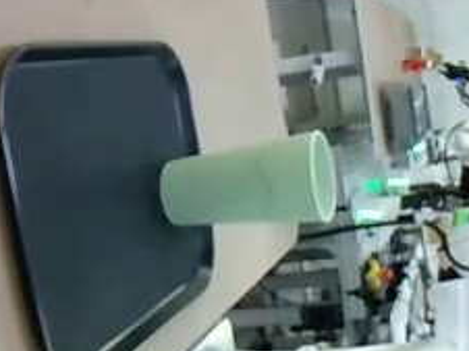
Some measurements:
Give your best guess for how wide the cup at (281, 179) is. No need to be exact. 0.07 meters.
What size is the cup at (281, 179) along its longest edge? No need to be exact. 0.17 meters.
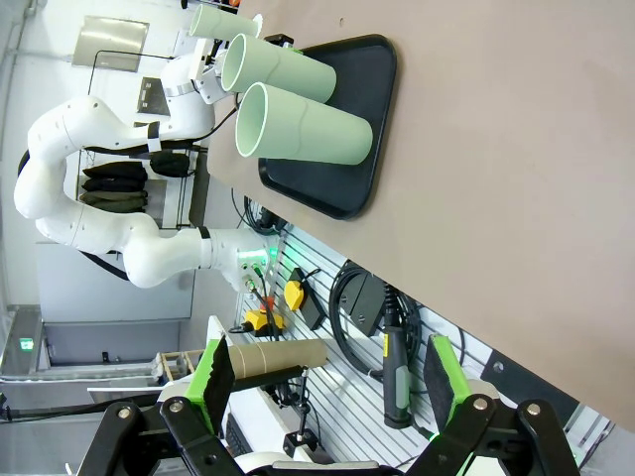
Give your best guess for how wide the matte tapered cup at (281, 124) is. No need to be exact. 0.07 meters.
